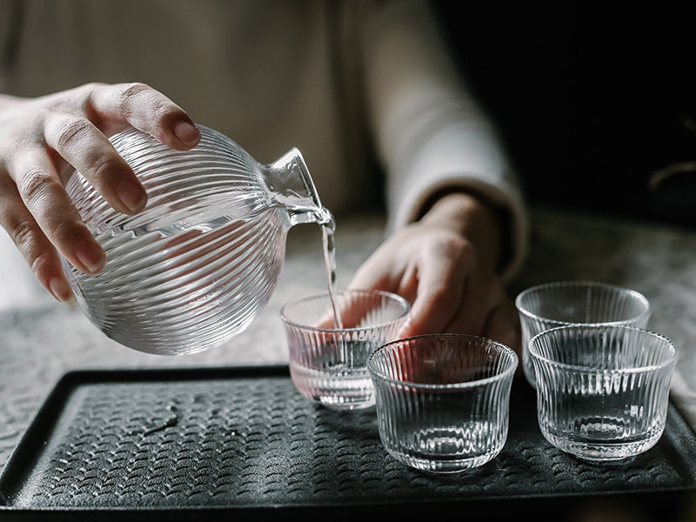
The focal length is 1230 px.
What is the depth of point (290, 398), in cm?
62.1
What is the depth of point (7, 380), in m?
0.67
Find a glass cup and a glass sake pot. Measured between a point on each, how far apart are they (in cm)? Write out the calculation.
Glass cup: at (442, 400), depth ~ 52.4 cm
Glass sake pot: at (190, 241), depth ~ 54.7 cm
Offset across the image ~ 12.9 cm
Depth offset = 54.7 - 52.4 = 2.3 cm
Straight-line distance = sqrt(offset across the image**2 + depth offset**2) = sqrt(12.9**2 + 2.3**2) = 13.1 cm
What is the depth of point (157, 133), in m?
0.55
